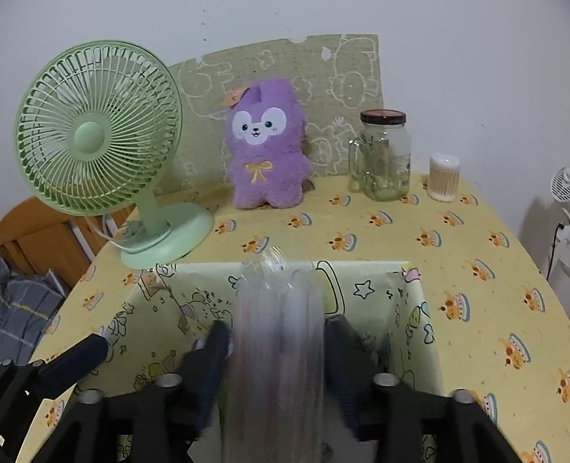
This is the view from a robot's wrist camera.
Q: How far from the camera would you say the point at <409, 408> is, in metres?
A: 0.058 m, roughly.
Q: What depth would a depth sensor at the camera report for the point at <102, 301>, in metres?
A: It's roughly 0.311 m from the lens.
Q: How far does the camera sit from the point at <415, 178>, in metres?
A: Depth: 0.476 m.
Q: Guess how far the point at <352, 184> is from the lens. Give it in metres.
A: Depth: 0.484 m.
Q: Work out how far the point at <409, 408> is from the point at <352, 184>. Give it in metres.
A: That's roughly 0.457 m.
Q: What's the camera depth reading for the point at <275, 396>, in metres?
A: Looks like 0.106 m.
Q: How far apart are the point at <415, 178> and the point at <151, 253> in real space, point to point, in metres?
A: Approximately 0.485 m.
